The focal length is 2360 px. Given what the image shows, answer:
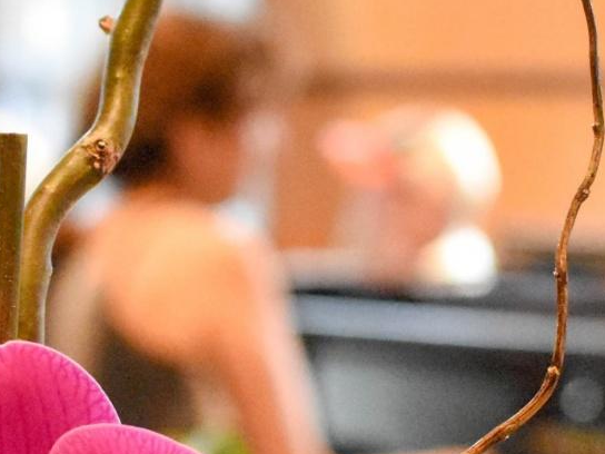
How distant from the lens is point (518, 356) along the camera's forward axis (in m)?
3.57

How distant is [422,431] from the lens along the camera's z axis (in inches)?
148

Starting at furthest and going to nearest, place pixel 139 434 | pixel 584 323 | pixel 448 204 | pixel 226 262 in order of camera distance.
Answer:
pixel 448 204, pixel 584 323, pixel 226 262, pixel 139 434

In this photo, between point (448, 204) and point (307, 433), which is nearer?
point (307, 433)

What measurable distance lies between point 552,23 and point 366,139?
3.10m

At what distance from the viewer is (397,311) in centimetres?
390

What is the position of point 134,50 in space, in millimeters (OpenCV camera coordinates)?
(-29, -30, 404)

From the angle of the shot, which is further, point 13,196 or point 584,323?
point 584,323

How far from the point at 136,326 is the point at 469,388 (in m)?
0.79

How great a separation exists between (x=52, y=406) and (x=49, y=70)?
26.2 ft

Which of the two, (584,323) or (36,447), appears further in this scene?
(584,323)

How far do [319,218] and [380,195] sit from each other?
3.14 meters

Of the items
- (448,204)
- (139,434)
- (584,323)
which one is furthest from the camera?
(448,204)

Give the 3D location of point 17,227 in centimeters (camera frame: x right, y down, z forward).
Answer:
(-5, 0, 39)

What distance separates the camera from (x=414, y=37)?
7.99m

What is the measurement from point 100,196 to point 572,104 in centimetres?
340

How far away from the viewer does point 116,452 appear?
0.34 metres

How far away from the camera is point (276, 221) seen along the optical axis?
27.2 ft

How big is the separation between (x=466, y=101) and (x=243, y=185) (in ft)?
16.5

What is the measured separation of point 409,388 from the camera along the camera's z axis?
378 centimetres

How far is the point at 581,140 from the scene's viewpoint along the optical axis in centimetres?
816

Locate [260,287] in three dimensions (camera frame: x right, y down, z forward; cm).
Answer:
(-5, 8, 305)

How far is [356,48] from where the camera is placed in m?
8.00
